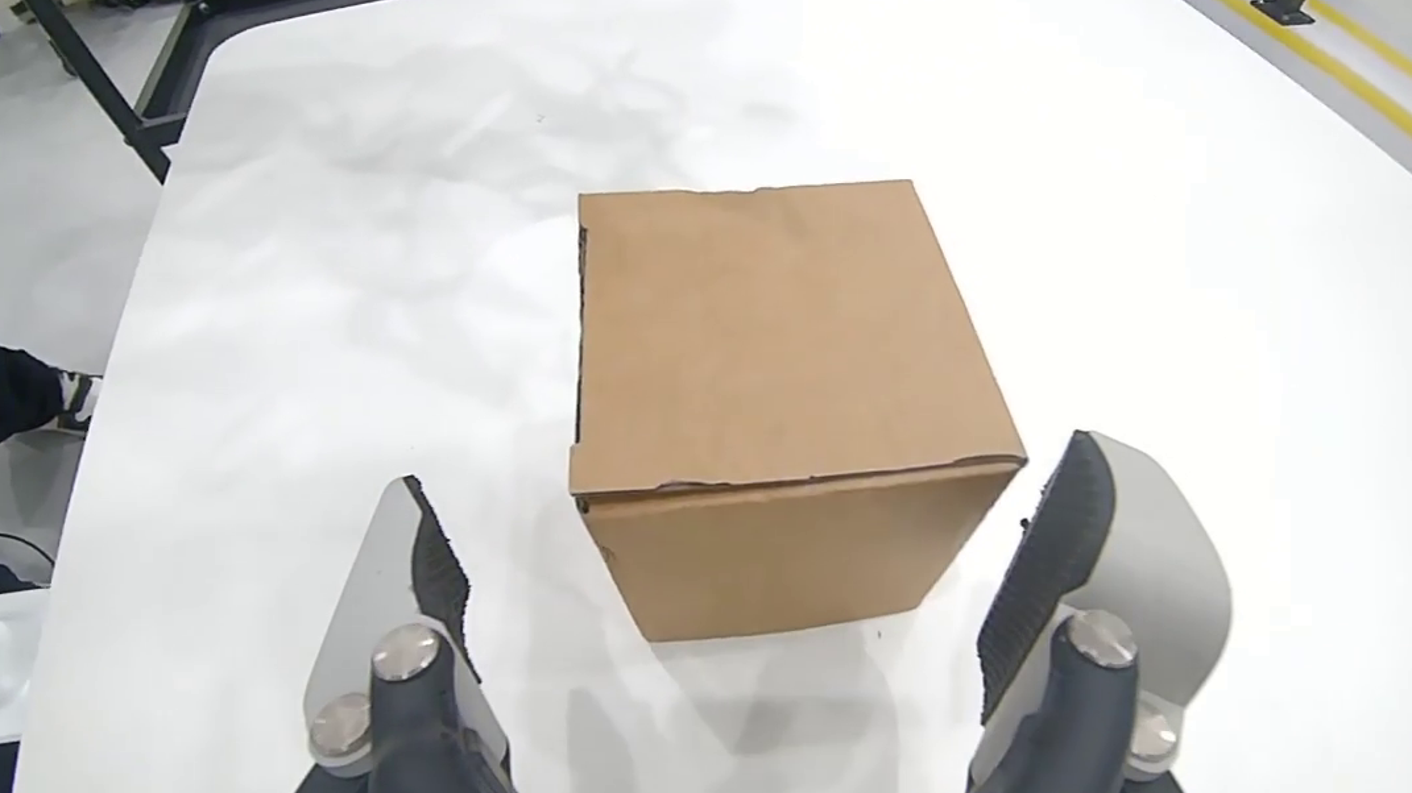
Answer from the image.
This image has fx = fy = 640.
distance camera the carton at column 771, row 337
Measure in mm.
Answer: roughly 127 mm
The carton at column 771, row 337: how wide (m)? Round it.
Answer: roughly 0.08 m
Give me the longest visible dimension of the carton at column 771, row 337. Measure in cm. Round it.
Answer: roughly 11 cm
